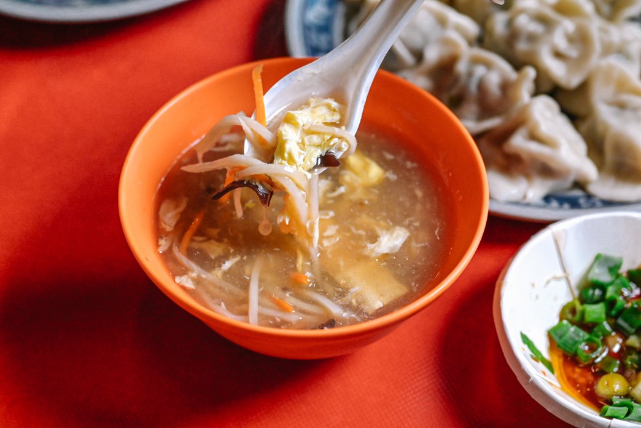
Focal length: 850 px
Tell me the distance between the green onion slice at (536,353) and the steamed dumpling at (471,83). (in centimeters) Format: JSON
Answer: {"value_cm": 12}
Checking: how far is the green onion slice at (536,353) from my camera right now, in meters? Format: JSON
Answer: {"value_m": 0.26}
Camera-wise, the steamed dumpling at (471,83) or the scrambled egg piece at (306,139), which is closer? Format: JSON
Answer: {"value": "scrambled egg piece"}
